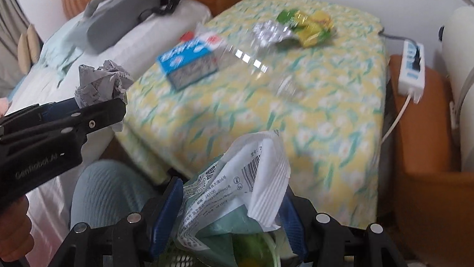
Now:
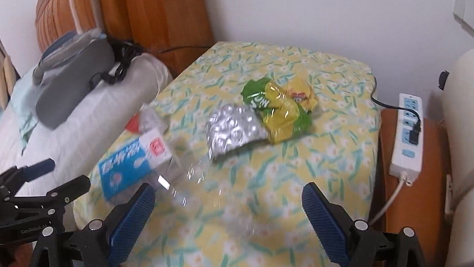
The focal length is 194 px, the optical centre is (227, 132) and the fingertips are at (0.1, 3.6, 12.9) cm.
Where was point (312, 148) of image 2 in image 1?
[333, 54]
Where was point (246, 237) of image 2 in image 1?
[288, 99]
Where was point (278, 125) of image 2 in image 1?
[306, 37]
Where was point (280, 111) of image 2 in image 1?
[307, 28]
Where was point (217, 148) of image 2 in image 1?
[261, 43]
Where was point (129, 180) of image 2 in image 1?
[190, 59]
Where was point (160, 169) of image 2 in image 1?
[217, 51]
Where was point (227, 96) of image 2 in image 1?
[265, 21]
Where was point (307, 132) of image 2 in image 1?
[328, 45]
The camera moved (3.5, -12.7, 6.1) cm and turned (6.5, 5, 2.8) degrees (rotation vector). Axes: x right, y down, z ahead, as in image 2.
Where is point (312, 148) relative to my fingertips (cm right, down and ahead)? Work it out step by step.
Same point in image 1: (333, 54)
Lens distortion: too large to triangulate
Depth ≈ 23.3 cm
Right of the camera ≈ 11.0 cm
Down from the camera ≈ 2.1 cm
Offset = (right, down, depth) - fingertips = (11.0, 2.1, 23.3) - (0.1, 3.6, 12.9) = (10.9, -1.5, 10.4) cm
Between the fingers? no
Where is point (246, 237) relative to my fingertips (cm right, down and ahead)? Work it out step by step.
Same point in image 1: (288, 99)
Lens distortion: too large to triangulate
Depth ≈ 18.1 cm
Right of the camera ≈ 1.9 cm
Down from the camera ≈ 10.9 cm
Offset = (right, down, depth) - fingertips = (1.9, 10.9, 18.1) - (0.1, 3.6, 12.9) = (1.8, 7.3, 5.2) cm
Between the fingers? no
